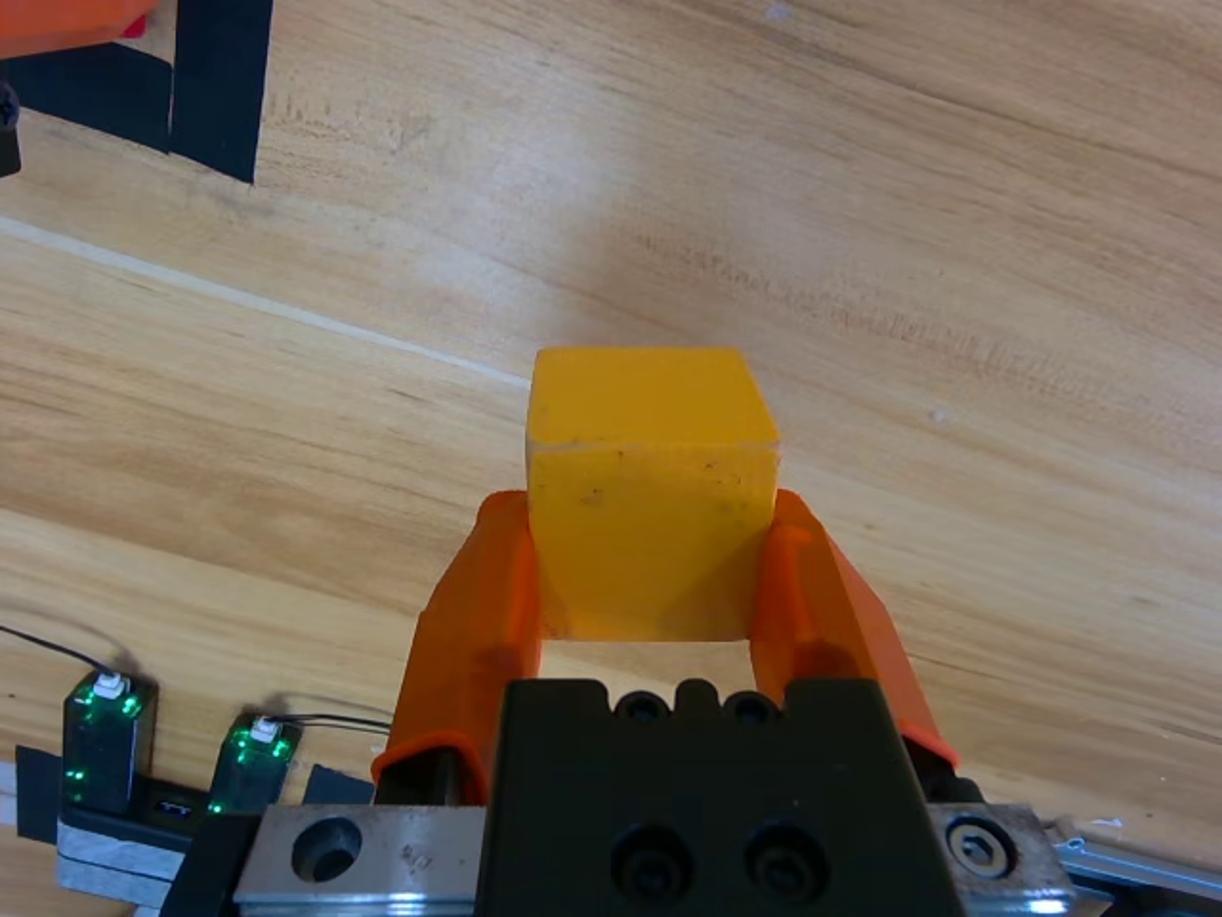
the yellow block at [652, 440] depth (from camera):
0.121m.
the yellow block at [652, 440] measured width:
0.041m.
